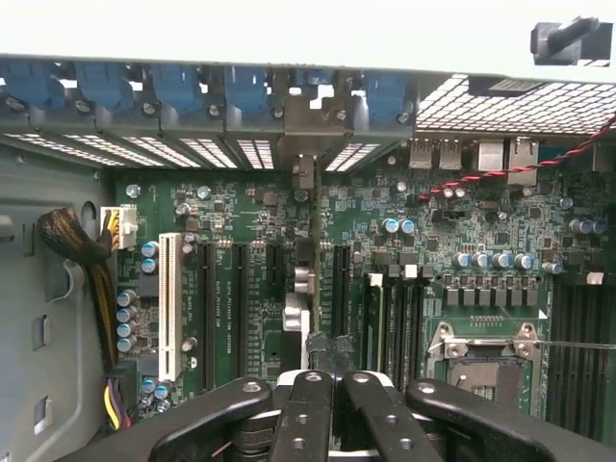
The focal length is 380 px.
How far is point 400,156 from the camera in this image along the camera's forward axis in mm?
228

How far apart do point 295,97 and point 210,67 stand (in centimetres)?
2.7

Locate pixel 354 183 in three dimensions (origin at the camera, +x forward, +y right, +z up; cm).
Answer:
(23.4, 2.9, 3.2)

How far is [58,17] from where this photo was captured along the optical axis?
0.254 feet

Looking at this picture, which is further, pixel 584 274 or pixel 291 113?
pixel 584 274

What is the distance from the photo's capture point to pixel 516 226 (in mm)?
241

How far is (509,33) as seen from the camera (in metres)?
0.084

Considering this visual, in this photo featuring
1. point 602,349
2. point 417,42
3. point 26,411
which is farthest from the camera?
point 602,349

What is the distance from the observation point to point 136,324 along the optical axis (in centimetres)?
22.9

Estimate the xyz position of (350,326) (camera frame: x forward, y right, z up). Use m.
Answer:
(0.238, 0.027, -0.057)

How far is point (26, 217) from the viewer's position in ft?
0.523

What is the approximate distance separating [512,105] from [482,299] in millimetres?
126

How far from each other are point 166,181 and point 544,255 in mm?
243

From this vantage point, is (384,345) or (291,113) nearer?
(291,113)

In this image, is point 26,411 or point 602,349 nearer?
point 26,411

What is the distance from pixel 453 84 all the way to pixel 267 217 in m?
0.132

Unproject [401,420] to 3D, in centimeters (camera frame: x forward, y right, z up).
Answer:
(8.6, 2.2, -4.2)

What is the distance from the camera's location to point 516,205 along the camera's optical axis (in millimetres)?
241

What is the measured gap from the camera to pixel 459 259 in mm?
232

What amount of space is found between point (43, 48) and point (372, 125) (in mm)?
89

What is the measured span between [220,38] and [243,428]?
9.1 centimetres

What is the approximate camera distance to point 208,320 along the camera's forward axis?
9.07 inches

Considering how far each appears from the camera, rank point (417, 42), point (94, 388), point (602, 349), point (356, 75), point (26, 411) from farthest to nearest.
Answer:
1. point (602, 349)
2. point (94, 388)
3. point (26, 411)
4. point (356, 75)
5. point (417, 42)
